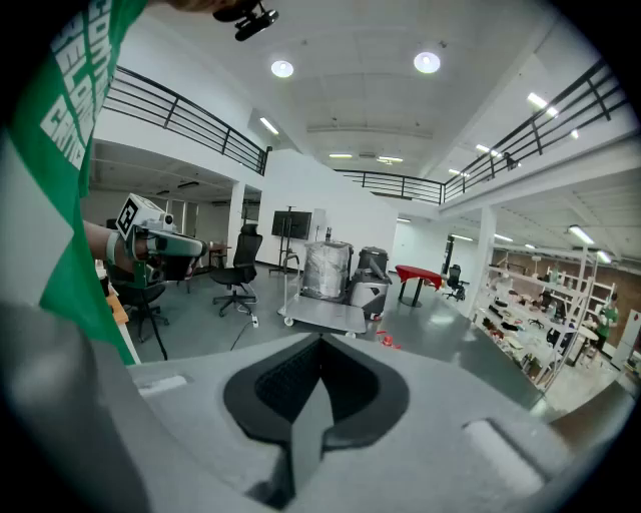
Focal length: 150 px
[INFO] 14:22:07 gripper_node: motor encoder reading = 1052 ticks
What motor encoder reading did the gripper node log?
The gripper node logged a motor encoder reading of 1052 ticks.

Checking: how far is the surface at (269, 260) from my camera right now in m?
4.60 m

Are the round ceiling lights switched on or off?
The round ceiling lights are switched on.

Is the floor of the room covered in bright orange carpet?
No, it's a smooth grey floor.

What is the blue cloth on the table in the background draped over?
The cloth on the table is red, not blue, and it is draped over the tabletop.

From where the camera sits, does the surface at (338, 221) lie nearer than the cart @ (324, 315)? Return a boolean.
false

